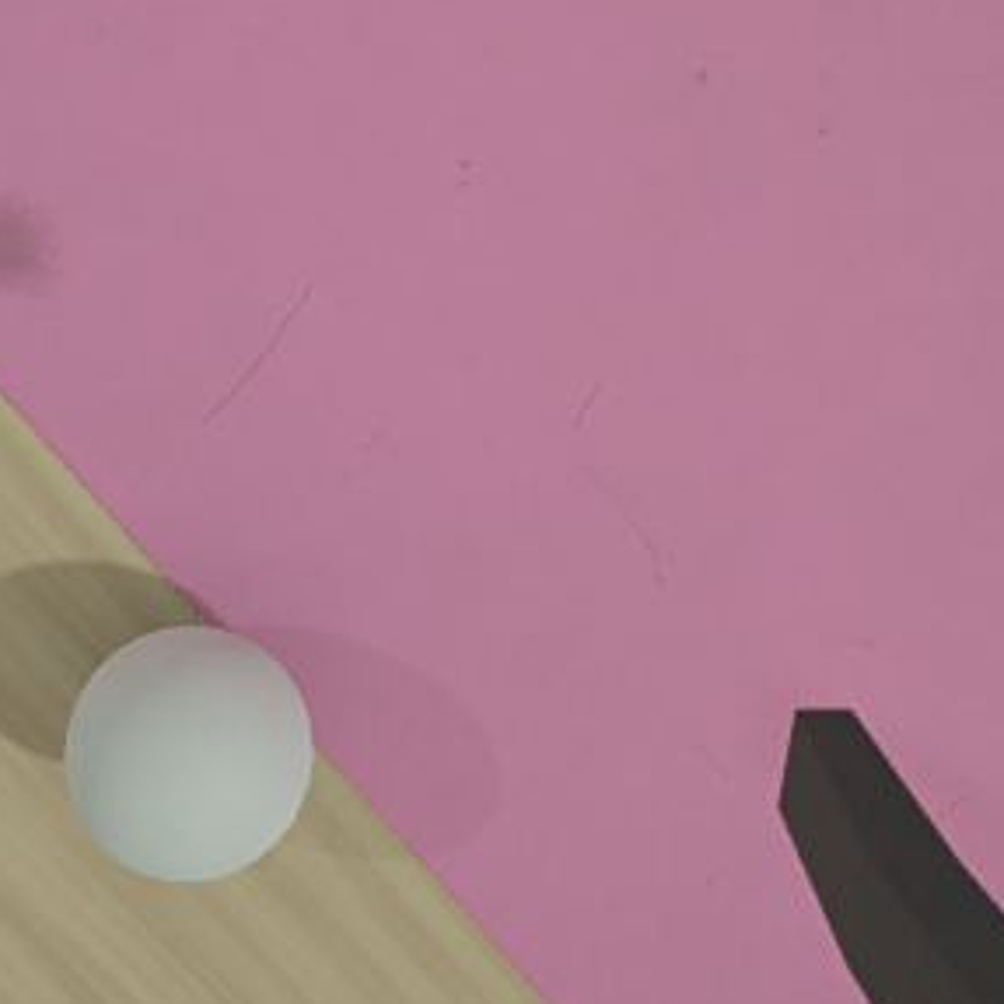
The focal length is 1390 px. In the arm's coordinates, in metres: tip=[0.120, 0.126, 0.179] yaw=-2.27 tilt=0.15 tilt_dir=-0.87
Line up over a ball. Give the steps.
Ball: pixel (187, 753)
Going straight down, the gripper lands at: (282, 402)
Error right in the picture ~ -0.015 m
Error up in the picture ~ -0.041 m
Picture right, in the arm's axes = (cos(yaw), sin(yaw)) = (cos(-2.27), sin(-2.27)) = (-0.644, -0.765)
Picture up, in the arm's axes = (-sin(yaw), cos(yaw)) = (0.765, -0.644)
Move = error right * picture right + error up * picture up = -0.015 * (-0.644, -0.765) + (-0.041) * (0.765, -0.644) = (-0.022, 0.038) m
New position = tip + move = (0.120, 0.126) + (-0.022, 0.038) = (0.098, 0.164) m
Length of the move = sqrt((-0.022)**2 + 0.038**2) = 0.044 m
Already lined up (within 0.02 m)? 0.044 >= 0.02, so no
